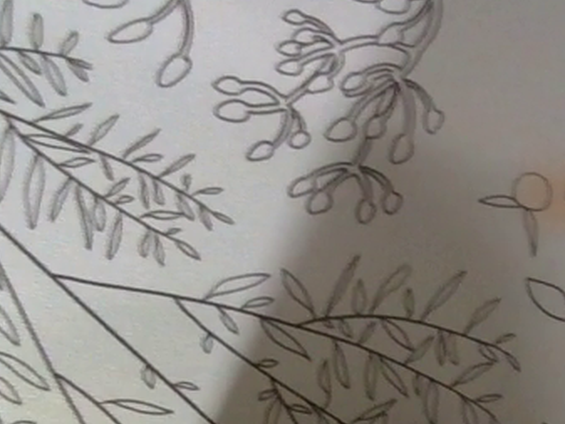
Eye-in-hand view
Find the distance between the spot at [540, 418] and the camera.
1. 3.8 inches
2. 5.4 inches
1. 3.8 inches
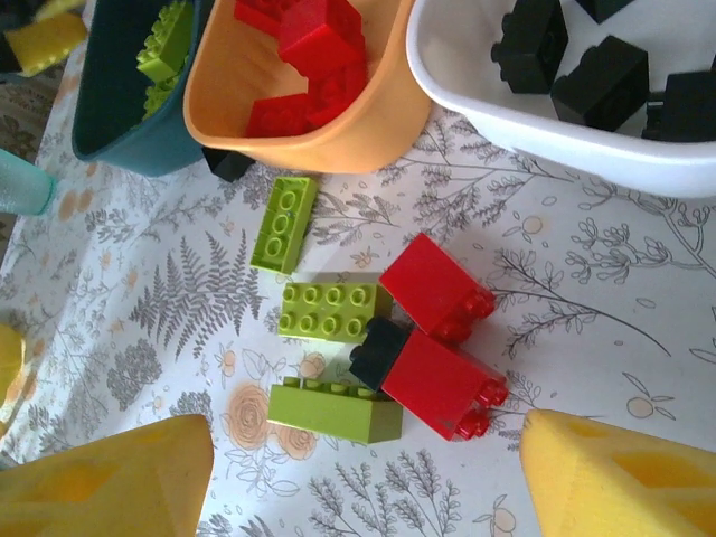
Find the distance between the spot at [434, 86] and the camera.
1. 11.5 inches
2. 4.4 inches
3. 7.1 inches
3. 7.1 inches
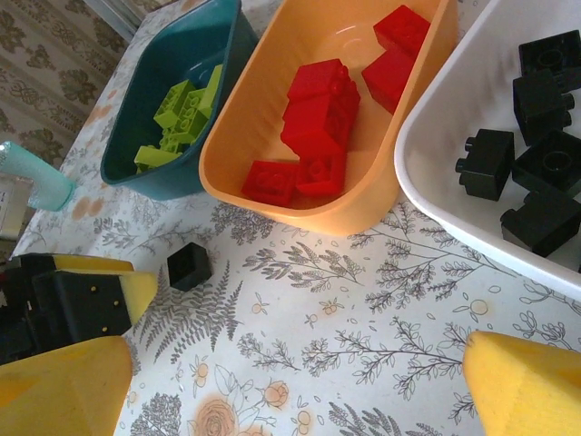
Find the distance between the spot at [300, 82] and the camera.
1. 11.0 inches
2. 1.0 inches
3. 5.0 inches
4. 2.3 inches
1. 11.0 inches
